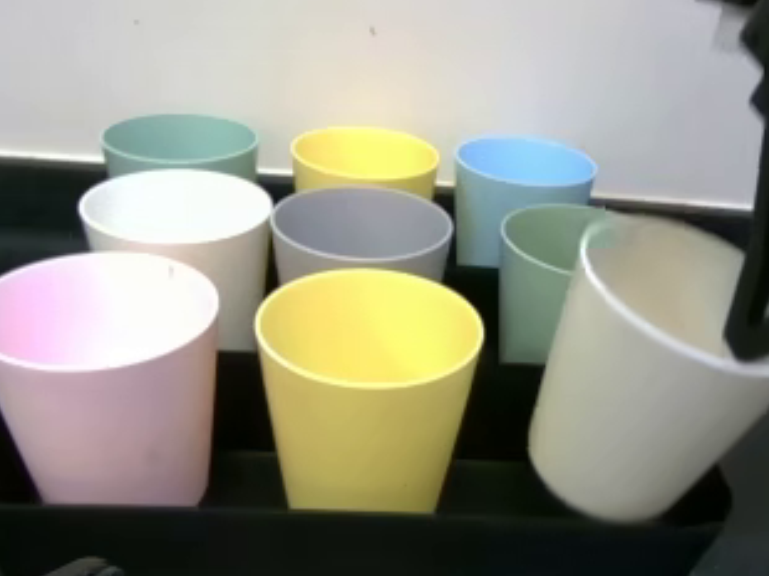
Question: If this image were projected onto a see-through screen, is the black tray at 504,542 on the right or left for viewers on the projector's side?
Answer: right

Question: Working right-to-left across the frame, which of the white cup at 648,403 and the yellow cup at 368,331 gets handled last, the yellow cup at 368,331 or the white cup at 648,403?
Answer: the yellow cup

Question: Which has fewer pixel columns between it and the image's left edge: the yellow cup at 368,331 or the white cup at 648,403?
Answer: the yellow cup

